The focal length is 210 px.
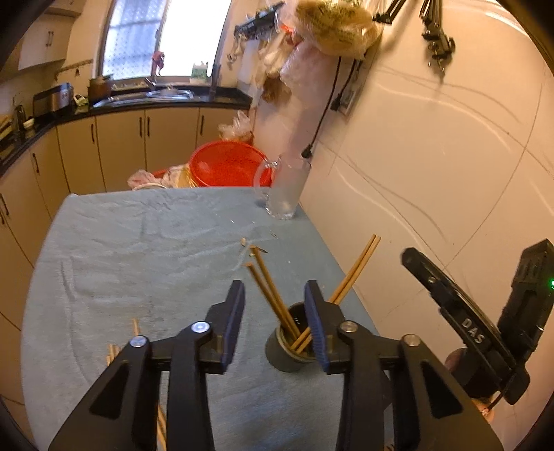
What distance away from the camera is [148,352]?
0.204 ft

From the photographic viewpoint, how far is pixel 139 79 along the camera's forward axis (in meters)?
1.212

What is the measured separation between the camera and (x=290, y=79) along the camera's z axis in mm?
557

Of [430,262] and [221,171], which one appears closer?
[430,262]

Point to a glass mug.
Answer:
[285,189]

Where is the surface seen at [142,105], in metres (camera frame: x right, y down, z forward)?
(-0.835, -0.786, 0.971)

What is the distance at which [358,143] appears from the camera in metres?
0.522

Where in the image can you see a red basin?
[228,166]

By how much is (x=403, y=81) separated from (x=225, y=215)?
55.5 centimetres

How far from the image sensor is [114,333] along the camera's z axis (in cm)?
23.2

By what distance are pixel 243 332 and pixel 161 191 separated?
41.6 cm

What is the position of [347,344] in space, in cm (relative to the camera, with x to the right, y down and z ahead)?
(2.9, 4.5, 7.3)

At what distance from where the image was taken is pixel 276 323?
0.339 metres

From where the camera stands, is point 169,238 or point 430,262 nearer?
point 430,262

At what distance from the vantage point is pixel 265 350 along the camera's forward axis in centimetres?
29.3

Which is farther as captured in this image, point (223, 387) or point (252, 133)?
point (252, 133)

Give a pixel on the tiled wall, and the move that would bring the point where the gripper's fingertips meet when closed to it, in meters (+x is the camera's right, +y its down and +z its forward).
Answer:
(432, 156), offset (0.329, -0.190, 0.202)

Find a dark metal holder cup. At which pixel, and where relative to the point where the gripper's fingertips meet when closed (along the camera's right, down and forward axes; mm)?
[287, 350], offset (15, 106, 92)

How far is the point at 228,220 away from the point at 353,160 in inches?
14.98

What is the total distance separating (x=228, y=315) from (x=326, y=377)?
0.970ft

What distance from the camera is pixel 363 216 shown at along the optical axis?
1.785 feet
